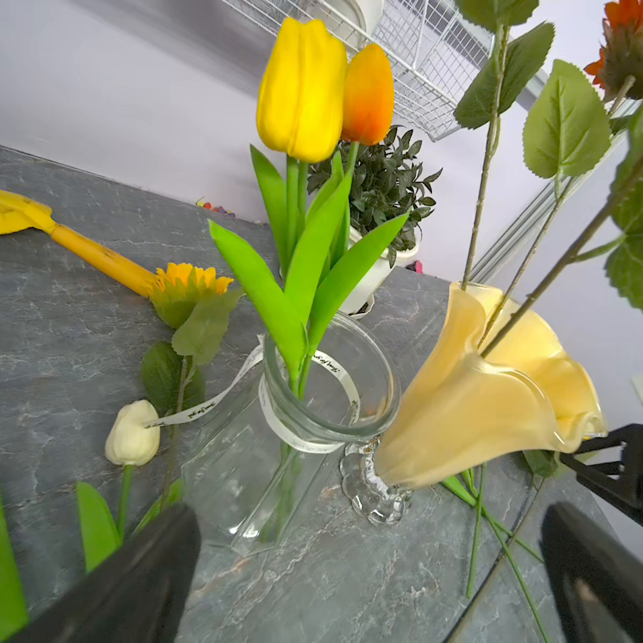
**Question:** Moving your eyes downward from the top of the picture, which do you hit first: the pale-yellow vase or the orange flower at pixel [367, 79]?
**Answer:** The orange flower.

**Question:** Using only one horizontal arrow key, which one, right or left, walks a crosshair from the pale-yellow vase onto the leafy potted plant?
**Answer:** Left.

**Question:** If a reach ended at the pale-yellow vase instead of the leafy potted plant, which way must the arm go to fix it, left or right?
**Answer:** Left.

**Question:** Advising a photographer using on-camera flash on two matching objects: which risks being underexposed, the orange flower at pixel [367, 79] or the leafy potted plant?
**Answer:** The leafy potted plant.

